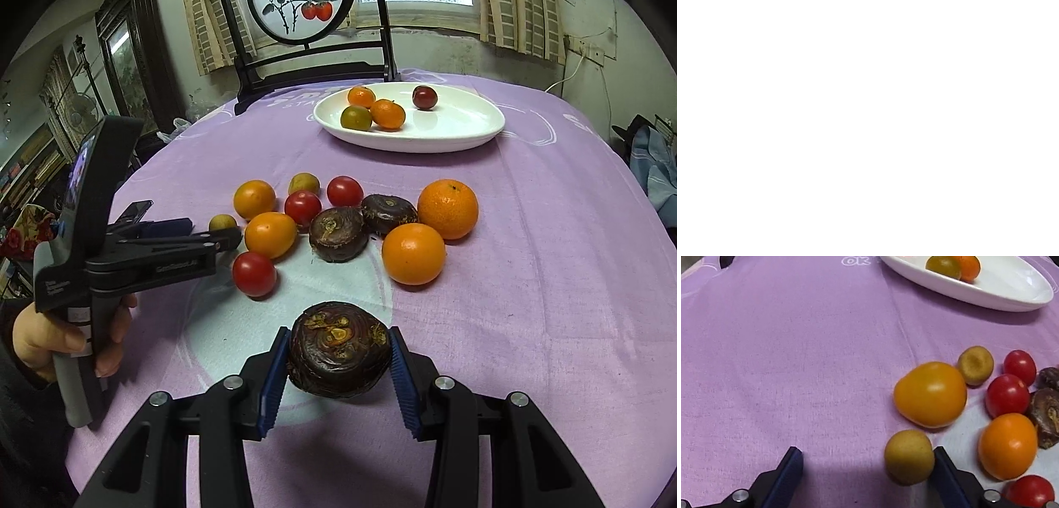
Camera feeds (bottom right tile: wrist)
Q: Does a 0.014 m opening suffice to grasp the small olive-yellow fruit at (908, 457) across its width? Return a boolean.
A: False
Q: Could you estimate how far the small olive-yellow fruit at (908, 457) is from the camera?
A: ~10 cm
